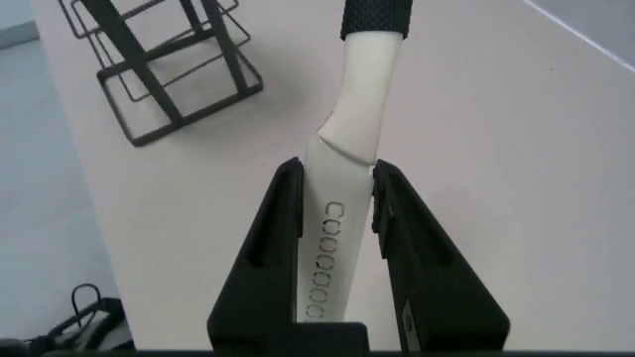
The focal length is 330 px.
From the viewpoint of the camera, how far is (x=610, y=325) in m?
0.24

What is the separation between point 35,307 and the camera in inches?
38.38

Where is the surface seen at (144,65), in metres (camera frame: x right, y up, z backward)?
(-0.143, 0.096, -0.268)

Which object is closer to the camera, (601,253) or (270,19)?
(601,253)

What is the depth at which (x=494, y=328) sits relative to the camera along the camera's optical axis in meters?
0.06

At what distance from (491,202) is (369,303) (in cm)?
14.3

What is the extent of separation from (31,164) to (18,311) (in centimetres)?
54.3

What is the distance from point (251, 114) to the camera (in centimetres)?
33.8

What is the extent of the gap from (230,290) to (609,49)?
19.83 inches

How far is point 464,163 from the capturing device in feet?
1.00

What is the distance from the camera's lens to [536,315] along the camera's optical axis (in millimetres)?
242

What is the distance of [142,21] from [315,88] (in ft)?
0.83

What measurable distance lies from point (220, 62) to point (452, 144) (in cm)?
26.8

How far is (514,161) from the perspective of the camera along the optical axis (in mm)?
306

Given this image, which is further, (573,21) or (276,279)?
(573,21)

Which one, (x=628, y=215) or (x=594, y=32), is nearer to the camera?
(x=628, y=215)

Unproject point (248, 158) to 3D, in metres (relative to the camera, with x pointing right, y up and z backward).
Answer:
(-0.064, 0.021, -0.312)

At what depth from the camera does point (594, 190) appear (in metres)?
0.29

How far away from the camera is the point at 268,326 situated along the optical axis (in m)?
0.06

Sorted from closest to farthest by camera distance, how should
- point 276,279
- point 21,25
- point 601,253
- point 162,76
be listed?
point 276,279
point 601,253
point 162,76
point 21,25

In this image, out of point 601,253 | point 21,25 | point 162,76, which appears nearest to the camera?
point 601,253

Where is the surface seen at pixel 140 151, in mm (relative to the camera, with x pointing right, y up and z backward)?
(-173, 28, -319)

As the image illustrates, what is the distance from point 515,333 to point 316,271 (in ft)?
0.66
